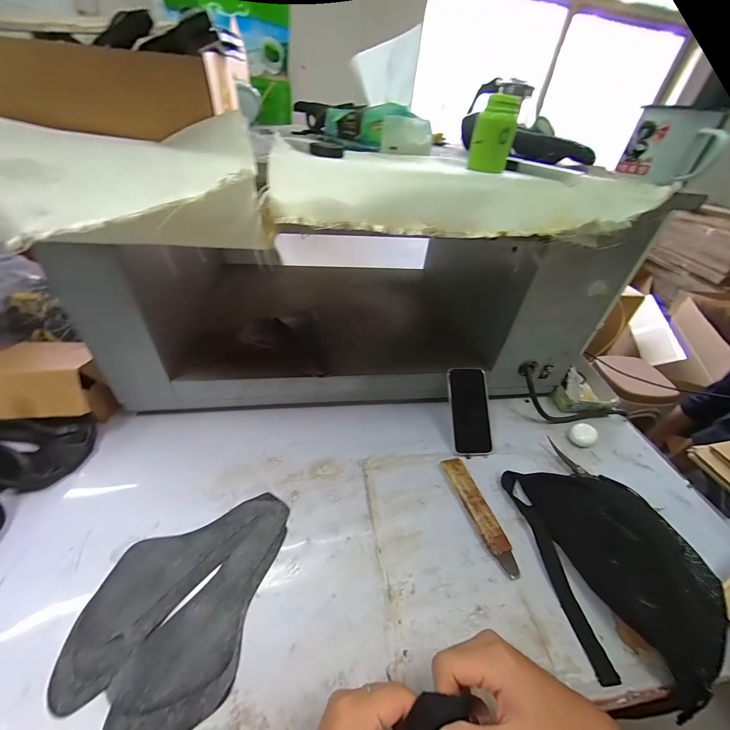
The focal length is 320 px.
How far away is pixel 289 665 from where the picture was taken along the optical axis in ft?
1.172

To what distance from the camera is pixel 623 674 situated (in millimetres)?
368

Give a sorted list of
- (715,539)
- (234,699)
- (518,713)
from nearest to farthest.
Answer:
(518,713) → (234,699) → (715,539)

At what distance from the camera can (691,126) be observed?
17.59 inches

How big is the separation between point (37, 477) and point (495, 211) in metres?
0.742

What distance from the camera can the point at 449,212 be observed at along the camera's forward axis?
0.384 meters

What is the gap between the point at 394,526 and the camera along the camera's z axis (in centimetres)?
48.2

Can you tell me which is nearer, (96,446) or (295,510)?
(295,510)

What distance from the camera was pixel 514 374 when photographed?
671 millimetres

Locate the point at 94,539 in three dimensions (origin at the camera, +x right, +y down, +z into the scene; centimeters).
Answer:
(-36.9, 23.8, 43.7)

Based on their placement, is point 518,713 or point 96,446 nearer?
point 518,713

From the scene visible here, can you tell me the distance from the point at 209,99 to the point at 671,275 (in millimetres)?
2723

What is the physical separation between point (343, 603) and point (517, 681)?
0.717 feet

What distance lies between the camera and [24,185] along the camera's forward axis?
0.995 feet

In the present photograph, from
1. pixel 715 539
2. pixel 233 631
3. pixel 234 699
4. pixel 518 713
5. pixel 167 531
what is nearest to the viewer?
pixel 518 713

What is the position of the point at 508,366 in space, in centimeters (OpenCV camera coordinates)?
(30.5, 0.4, 68.2)

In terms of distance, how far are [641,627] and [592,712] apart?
0.182m

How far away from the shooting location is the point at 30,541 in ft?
1.415

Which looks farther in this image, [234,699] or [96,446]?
[96,446]

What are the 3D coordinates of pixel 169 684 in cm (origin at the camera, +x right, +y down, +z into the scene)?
(-20.3, 33.2, 33.2)

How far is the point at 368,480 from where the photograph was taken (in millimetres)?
539

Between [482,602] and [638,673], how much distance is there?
6.92 inches

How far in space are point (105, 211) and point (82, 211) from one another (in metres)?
0.023
